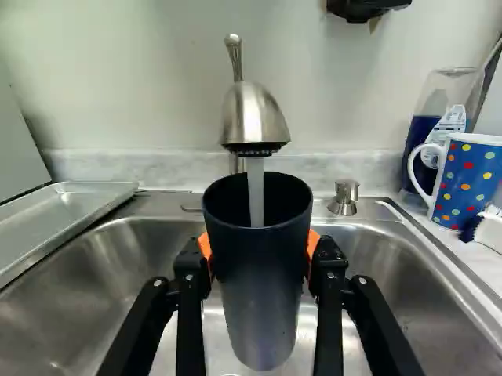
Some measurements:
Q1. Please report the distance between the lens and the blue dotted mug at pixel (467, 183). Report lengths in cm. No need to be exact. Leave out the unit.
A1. 27

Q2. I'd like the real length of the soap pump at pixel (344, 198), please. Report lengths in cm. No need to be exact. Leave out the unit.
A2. 7

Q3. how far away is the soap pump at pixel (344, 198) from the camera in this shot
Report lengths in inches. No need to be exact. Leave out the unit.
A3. 14

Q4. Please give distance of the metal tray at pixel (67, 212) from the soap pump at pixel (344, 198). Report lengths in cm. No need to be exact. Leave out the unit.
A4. 56

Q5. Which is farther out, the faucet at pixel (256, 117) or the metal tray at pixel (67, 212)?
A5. metal tray

